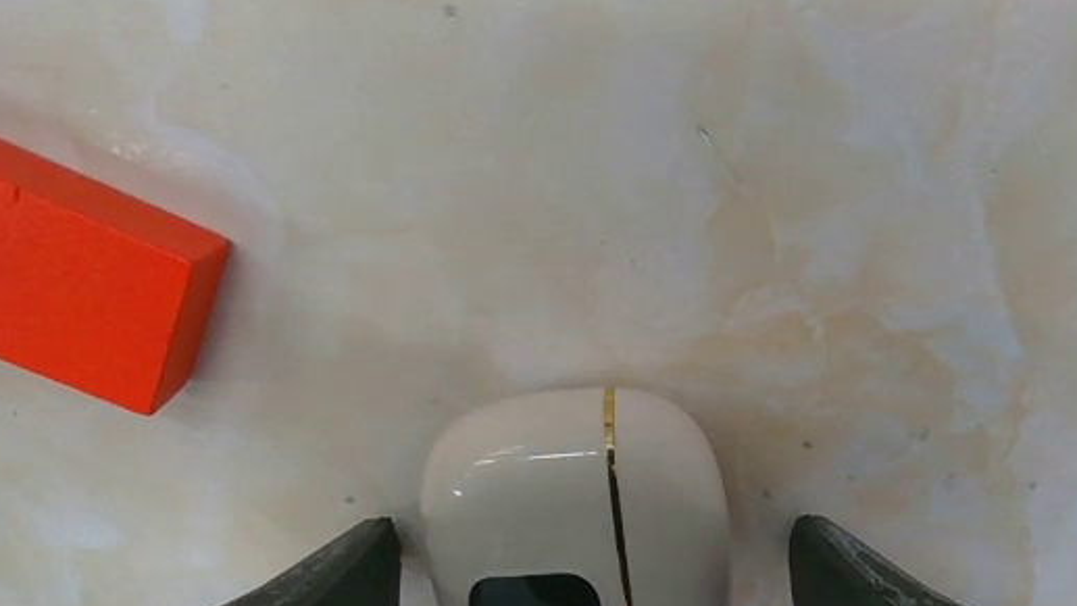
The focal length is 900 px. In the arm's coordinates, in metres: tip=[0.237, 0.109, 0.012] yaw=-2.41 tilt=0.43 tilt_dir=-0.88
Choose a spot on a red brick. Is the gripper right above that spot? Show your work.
Red brick: at (7, 248)
Spot straight below the gripper: (593, 542)
Gap right in the picture ≈ -0.077 m
Gap up in the picture ≈ 0.052 m
Picture right, in the arm's axes = (cos(yaw), sin(yaw)) = (cos(-2.41), sin(-2.41)) = (-0.744, -0.668)
Picture up, in the arm's axes = (-sin(yaw), cos(yaw)) = (0.668, -0.744)
Move = gap right · picture right + gap up · picture up = -0.077 · (-0.744, -0.668) + 0.052 · (0.668, -0.744) = (0.092, 0.013) m
New position = tip + move = (0.237, 0.109) + (0.092, 0.013) = (0.329, 0.122) m
Distance to move = √(0.092² + 0.013²) = 0.093 m
Lined up (within 0.02 m)? 0.093 ≥ 0.02, so no
